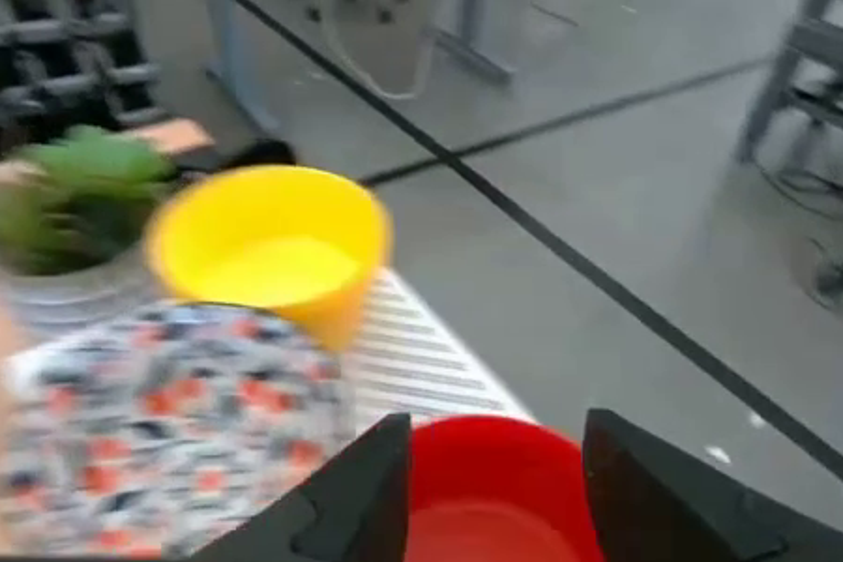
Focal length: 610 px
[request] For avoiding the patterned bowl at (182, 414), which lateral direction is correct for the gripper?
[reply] right
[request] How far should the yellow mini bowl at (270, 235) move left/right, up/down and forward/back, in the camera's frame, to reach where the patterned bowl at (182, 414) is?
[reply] 0.5 in left / 3.8 in down / 3.8 in back
